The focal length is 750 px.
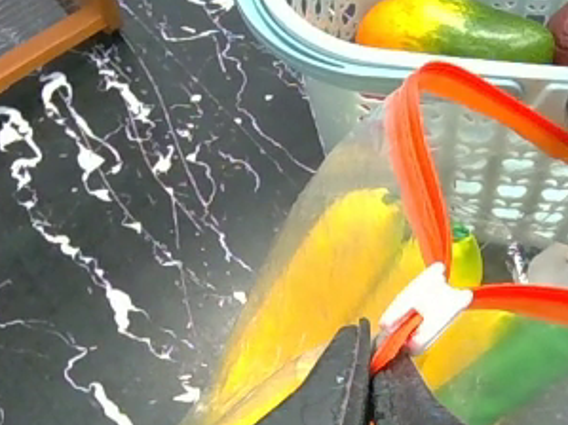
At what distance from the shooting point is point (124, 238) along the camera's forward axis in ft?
1.511

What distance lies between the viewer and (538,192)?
35.1 cm

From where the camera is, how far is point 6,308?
1.460ft

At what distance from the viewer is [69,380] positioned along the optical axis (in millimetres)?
416

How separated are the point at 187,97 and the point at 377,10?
5.53 inches

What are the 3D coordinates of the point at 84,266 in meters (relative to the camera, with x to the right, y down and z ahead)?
(-0.115, 0.032, 0.453)

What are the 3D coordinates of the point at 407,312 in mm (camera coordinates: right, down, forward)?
(22, 18, 130)

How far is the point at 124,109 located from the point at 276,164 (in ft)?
0.375

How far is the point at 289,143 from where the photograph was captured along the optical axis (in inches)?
19.01

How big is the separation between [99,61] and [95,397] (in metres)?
0.244

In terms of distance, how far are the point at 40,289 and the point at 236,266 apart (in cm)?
11.4

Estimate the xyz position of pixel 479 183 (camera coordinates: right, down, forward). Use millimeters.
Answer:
(95, -14, 354)

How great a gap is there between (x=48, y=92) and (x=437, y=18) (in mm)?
268

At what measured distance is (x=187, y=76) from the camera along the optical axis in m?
0.523

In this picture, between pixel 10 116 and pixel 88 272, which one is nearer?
pixel 88 272

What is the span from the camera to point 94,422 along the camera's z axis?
0.401 m

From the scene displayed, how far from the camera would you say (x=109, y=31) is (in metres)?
0.552

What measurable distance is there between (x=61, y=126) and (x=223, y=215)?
0.440ft

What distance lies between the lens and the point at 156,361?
415mm
